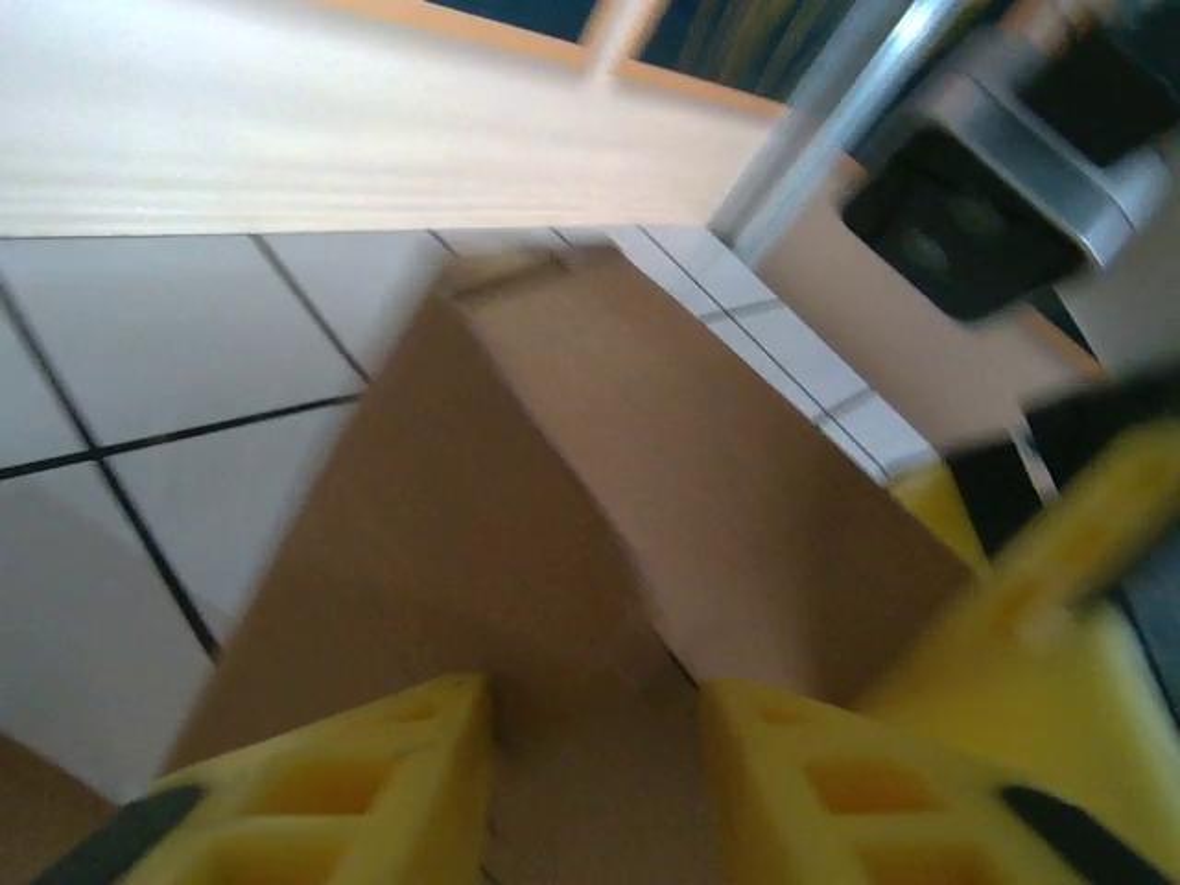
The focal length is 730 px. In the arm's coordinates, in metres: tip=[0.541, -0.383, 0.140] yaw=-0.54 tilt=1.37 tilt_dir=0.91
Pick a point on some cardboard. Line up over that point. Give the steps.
Cardboard: at (566, 493)
Spot straight below the gripper: (597, 712)
Offset right in the picture ≈ -0.016 m
Offset up in the picture ≈ 0.013 m
Picture right, in the arm's axes = (cos(yaw), sin(yaw)) = (cos(-0.54), sin(-0.54)) = (0.858, -0.514)
Picture up, in the arm's axes = (-sin(yaw), cos(yaw)) = (0.514, 0.858)
Move = offset right × picture right + offset up × picture up = -0.016 × (0.858, -0.514) + 0.013 × (0.514, 0.858) = (-0.007, 0.019) m
Goal = tip + move = (0.541, -0.383) + (-0.007, 0.019) = (0.534, -0.364) m
Length of the move = √((-0.007)² + 0.019²) = 0.02025 m
Lined up before moving (within 0.02 m)? 0.02025 ≥ 0.02, so no
